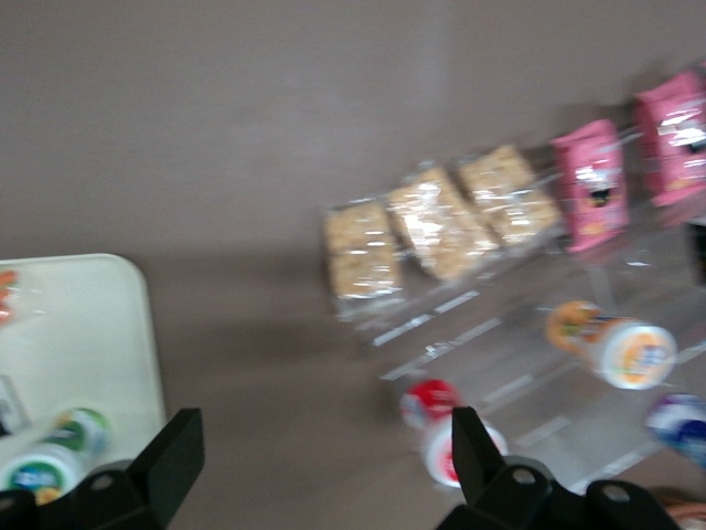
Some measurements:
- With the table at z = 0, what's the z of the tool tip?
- 11.9 inches
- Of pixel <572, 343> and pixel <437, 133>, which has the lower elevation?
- pixel <437, 133>
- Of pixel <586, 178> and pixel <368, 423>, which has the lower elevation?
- pixel <368, 423>
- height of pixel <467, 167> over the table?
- 0.7 inches
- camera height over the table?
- 17.5 inches
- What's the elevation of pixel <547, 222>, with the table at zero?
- 2.3 inches
